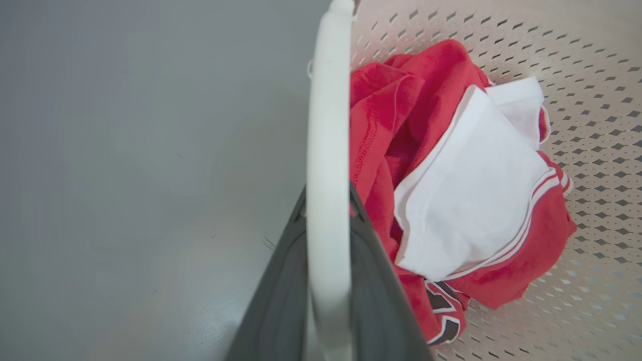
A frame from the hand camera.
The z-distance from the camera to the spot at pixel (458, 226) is 0.135 m.
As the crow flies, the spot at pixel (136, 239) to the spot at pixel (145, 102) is 0.109 m.
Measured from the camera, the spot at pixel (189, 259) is 0.193 m away.
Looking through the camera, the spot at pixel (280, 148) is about 0.208 m away.
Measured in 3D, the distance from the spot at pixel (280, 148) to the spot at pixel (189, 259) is 0.116 m.
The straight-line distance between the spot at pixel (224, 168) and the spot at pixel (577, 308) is 0.293 m.
